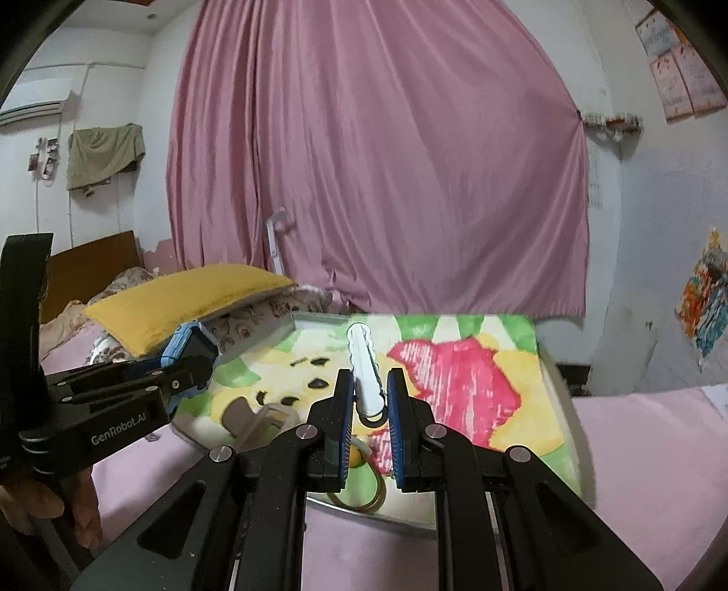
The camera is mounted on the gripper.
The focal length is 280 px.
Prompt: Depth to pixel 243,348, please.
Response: Pixel 243,348 has a depth from the camera of 31.7 centimeters.

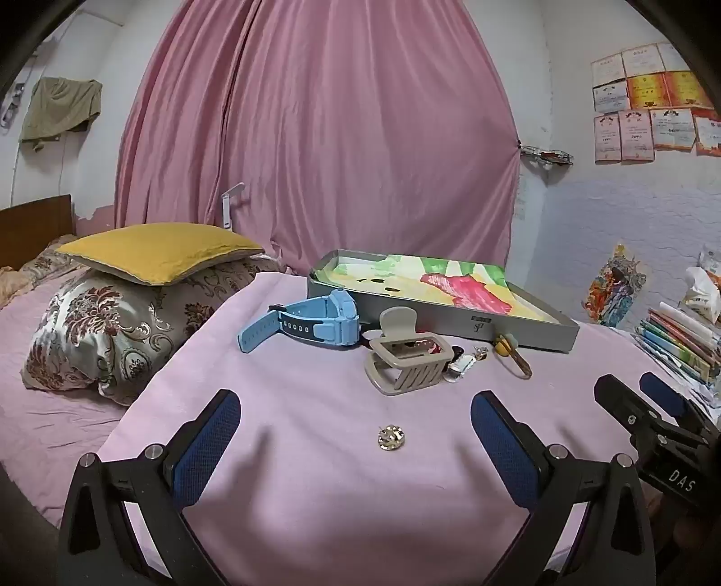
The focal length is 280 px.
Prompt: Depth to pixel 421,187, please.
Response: Pixel 421,187 has a depth from the camera of 124.7 centimeters.

